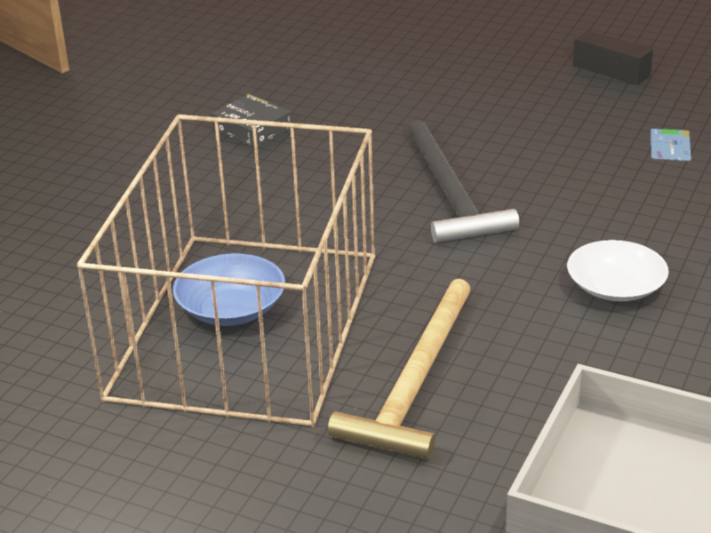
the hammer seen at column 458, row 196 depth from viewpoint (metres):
1.8
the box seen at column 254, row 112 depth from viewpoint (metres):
2.0
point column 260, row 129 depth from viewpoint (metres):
2.0
